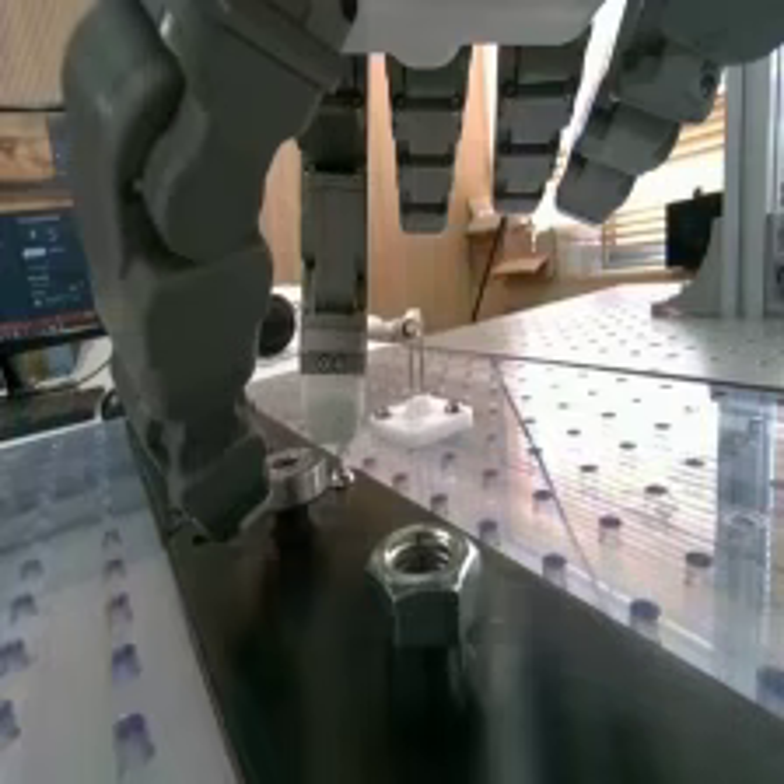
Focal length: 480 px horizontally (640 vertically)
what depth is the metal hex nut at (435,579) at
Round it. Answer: ~3in
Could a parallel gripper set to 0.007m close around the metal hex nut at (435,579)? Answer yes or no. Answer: no
